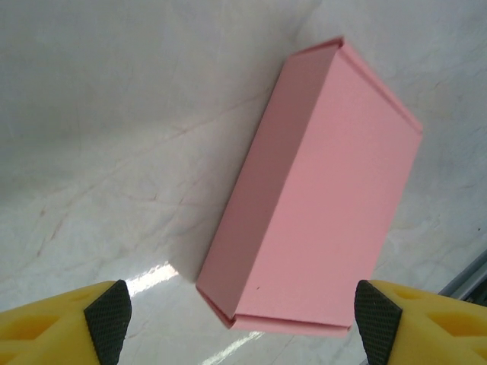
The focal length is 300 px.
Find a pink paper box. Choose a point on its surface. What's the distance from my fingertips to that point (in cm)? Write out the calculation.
Where the fingertips would meet: pixel (241, 296), depth ~ 9.3 cm
Pink paper box: pixel (315, 198), depth ~ 15.9 cm
Ahead = object depth - fingertip depth = 15.9 - 9.3 = 6.6 cm
Right of the fingertips ~ 4.0 cm
Down from the fingertips ~ -2.7 cm
Straight-line distance = sqrt(ahead**2 + right**2 + down**2) = sqrt(6.6**2 + 4.0**2 + (-2.7)**2) = 8.2 cm
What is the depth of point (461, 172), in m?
0.34
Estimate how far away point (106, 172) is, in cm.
14.2
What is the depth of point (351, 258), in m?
0.18
